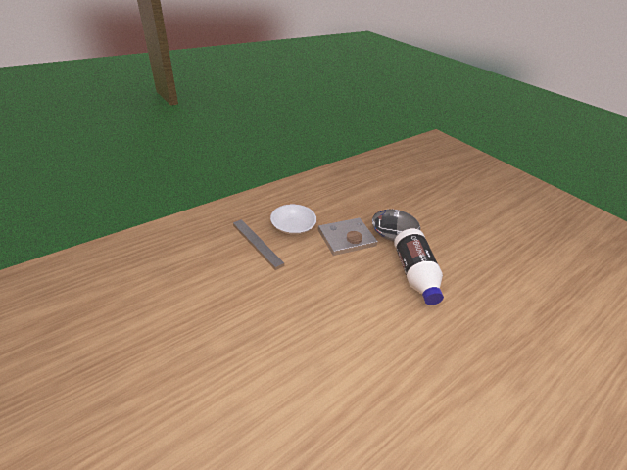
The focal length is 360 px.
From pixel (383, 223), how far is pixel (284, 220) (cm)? 20.6
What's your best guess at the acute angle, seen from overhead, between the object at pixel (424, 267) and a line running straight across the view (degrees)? 85
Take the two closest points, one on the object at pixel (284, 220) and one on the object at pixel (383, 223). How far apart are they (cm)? 11.2
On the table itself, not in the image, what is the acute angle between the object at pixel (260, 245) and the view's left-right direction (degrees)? 51
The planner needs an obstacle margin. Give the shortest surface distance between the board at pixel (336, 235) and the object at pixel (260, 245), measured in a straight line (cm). 9.5
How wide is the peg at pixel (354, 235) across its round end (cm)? 3.1
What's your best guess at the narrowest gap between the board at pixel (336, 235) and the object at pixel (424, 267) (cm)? 3.2
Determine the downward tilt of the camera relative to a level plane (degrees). 41
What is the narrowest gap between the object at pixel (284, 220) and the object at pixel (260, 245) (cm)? 3.7
